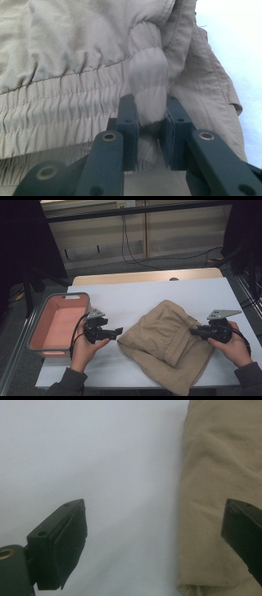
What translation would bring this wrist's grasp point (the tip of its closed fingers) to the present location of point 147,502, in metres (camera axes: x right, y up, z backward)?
(0.005, 0.003, -0.080)

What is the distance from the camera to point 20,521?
0.541 feet

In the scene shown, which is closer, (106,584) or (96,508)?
(106,584)

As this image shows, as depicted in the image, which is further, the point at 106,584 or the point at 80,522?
the point at 106,584

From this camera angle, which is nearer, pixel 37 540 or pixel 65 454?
pixel 37 540

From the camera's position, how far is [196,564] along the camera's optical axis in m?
0.152

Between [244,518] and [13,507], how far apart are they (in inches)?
7.40

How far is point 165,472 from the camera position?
0.221 m

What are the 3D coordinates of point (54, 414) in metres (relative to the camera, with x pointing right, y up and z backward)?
(-0.110, 0.121, -0.258)

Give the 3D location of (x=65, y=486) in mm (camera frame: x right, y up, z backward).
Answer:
(-70, 13, -192)

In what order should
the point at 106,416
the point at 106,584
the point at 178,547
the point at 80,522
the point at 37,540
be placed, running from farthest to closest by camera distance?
the point at 106,416, the point at 178,547, the point at 106,584, the point at 80,522, the point at 37,540

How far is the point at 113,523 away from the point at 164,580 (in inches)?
2.74

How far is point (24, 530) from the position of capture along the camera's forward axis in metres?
0.161

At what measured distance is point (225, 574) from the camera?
0.147m

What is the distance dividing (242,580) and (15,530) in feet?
0.659

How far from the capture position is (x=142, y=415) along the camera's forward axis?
0.937 feet

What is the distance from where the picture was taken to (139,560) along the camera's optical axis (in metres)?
0.158

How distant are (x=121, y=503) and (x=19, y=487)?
105 mm

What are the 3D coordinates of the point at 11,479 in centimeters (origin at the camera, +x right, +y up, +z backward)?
(-12.5, 1.9, -18.8)

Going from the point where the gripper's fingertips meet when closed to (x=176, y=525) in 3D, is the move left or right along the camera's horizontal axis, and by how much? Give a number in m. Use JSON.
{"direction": "right", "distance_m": 0.034}

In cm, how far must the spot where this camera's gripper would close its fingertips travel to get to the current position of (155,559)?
6.8

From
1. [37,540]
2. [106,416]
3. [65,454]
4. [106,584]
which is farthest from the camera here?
[106,416]

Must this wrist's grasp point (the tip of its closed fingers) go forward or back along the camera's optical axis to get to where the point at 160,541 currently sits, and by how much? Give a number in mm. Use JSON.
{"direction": "forward", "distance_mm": 57}

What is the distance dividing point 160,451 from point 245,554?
188 millimetres

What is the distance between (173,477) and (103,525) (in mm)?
106

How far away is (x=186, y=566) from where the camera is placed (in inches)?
5.95

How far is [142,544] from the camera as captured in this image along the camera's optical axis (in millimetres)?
166
